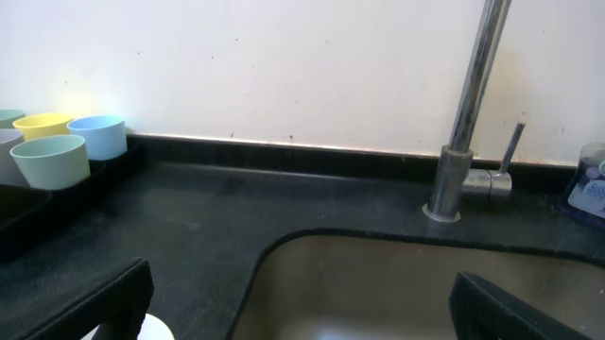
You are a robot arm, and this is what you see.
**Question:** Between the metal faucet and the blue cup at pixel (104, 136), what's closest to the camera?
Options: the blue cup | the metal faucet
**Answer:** the metal faucet

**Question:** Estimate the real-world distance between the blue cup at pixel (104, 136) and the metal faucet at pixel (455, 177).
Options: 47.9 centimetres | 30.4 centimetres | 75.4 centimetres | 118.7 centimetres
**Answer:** 47.9 centimetres

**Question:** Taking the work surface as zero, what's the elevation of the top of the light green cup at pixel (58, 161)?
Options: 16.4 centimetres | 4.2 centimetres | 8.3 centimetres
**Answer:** 8.3 centimetres

